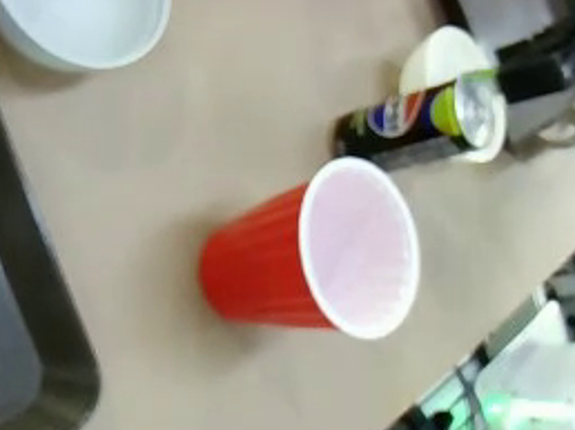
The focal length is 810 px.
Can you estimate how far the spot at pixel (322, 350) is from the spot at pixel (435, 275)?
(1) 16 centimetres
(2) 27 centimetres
1
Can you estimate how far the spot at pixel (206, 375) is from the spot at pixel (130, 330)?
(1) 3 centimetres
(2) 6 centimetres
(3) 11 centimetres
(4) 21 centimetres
2
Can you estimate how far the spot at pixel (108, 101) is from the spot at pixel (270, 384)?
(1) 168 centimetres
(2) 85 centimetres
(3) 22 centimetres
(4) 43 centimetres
3
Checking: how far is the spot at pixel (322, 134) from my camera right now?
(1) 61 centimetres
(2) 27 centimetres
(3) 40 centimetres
1
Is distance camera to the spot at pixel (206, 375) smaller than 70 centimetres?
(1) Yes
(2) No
1
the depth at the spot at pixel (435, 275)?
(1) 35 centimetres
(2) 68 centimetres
2
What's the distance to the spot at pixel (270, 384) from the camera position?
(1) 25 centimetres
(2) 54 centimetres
2
